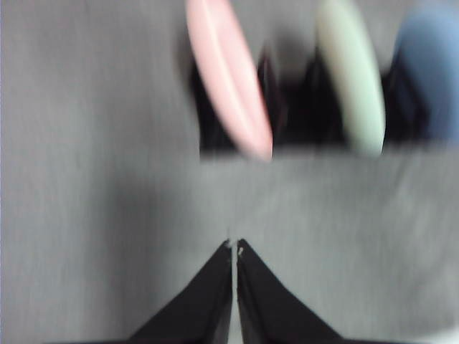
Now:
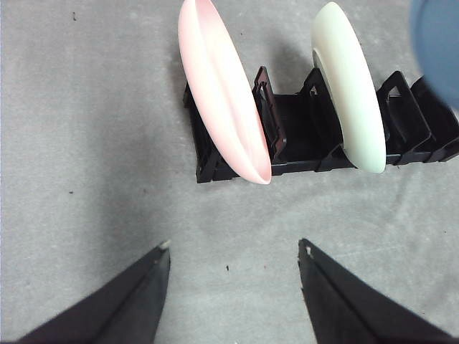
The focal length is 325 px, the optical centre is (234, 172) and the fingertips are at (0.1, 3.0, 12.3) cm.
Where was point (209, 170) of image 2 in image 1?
[212, 144]
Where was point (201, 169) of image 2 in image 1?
[204, 142]
